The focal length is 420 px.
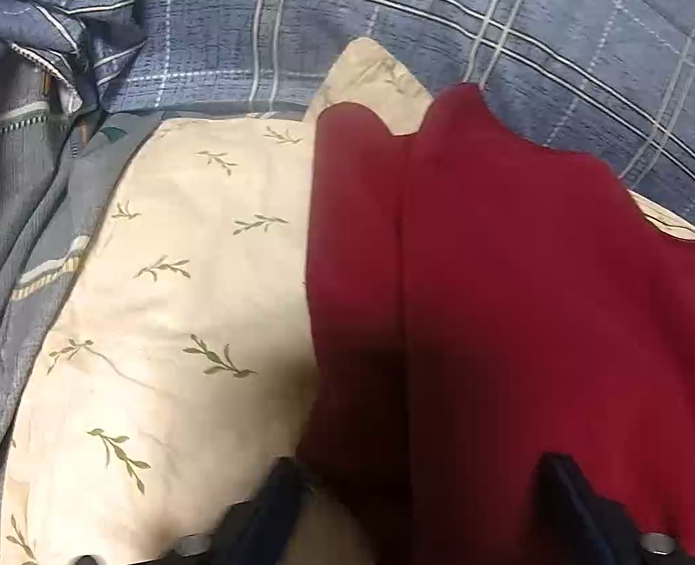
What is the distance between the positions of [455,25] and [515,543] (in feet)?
0.906

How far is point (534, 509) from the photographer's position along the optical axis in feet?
0.279

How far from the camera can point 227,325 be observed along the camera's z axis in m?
0.142

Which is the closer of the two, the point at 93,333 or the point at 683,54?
the point at 93,333

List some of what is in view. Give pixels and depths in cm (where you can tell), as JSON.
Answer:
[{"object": "big blue plaid pillow", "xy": [554, 15], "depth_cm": 21.5}, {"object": "cream leaf-print pillow", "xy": [163, 324], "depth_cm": 13.9}, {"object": "dark red shirt", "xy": [547, 331]}]

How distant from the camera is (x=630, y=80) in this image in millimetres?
228

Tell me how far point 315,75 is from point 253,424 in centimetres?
22.7

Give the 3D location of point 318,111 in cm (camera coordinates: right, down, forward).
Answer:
(-2.1, -10.6, 24.2)

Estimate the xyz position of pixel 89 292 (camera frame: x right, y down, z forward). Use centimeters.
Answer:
(-11.1, -0.1, 15.4)

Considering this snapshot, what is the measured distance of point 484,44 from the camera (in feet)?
0.761

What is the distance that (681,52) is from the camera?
20.8 centimetres

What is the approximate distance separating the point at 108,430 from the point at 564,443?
140mm

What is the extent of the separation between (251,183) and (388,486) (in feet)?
0.506

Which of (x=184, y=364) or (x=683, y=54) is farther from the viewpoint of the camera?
(x=683, y=54)

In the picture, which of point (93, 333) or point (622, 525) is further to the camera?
point (93, 333)

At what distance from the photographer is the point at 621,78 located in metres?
0.229

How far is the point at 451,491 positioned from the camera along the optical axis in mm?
93

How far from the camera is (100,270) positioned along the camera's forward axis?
16.0 cm
